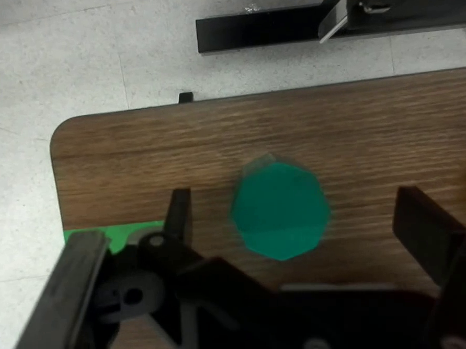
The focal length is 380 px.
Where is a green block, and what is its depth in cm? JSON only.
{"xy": [281, 210], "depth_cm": 14.5}
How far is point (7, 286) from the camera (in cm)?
96.3
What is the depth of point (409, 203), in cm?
15.0
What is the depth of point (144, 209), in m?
0.20
